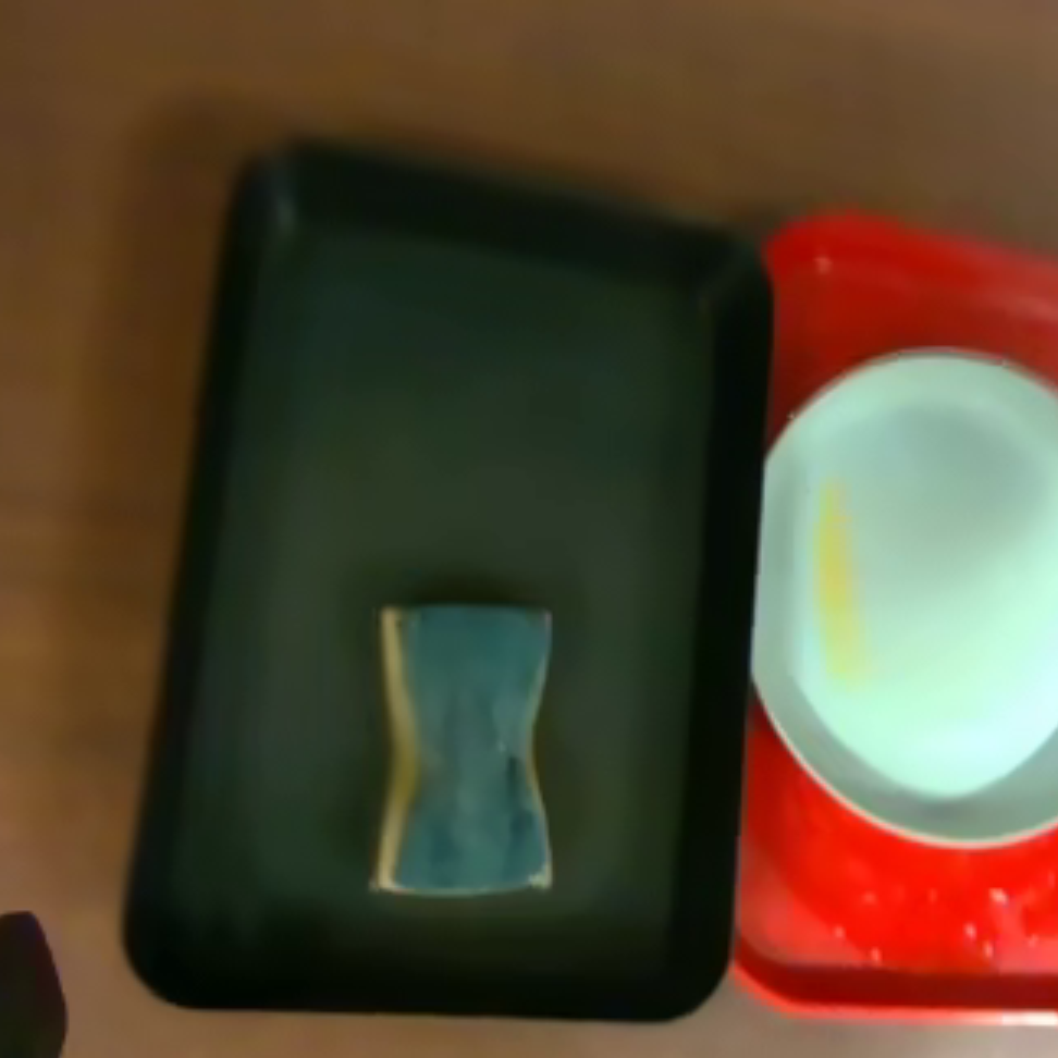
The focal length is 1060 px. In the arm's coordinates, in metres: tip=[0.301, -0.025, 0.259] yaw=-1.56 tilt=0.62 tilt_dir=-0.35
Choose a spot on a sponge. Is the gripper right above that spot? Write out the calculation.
Sponge: pixel (465, 749)
Spot straight below the gripper: (381, 782)
Offset right in the picture ≈ 0.024 m
Offset up in the picture ≈ 0.013 m
Picture right, in the arm's axes = (cos(yaw), sin(yaw)) = (cos(-1.56), sin(-1.56)) = (0.011, -1.000)
Picture up, in the arm's axes = (-sin(yaw), cos(yaw)) = (1.000, 0.011)
Move = offset right × picture right + offset up × picture up = 0.024 × (0.011, -1.000) + 0.013 × (1.000, 0.011) = (0.013, -0.024) m
Target = tip + move = (0.301, -0.025) + (0.013, -0.024) = (0.314, -0.049) m
Distance to move = √(0.013² + (-0.024)²) = 0.027 m
Lined up (within 0.02 m)? 0.027 ≥ 0.02, so no
